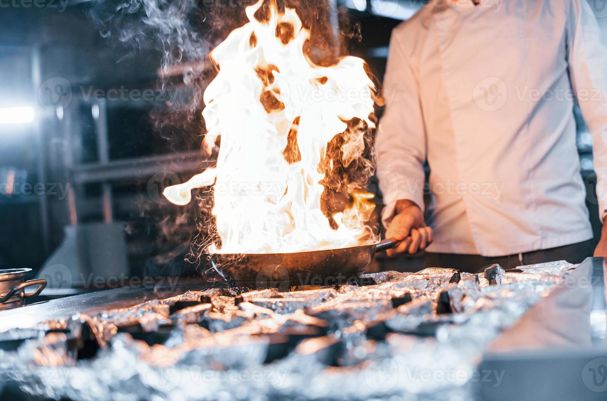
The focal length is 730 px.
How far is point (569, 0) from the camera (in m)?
1.855
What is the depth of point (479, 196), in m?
1.906
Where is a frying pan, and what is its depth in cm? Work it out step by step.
Location: (297, 266)
Edges: (215, 270), (399, 241)
Size in pixels = √((399 - 215)² + (270 - 241)²) = 186 px
Physical size ≈ 35.0 cm
Distance = focal length × physical size / size in pixels = 730 × 35.0 / 186 = 137.4 cm
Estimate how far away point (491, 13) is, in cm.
190.9
